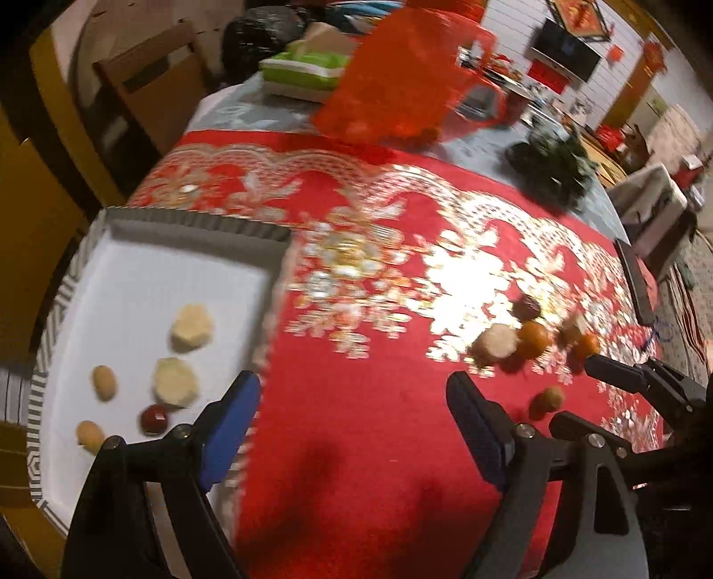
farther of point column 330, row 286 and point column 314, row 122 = point column 314, row 122
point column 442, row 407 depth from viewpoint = 186 millimeters
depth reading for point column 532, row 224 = 284 millimeters
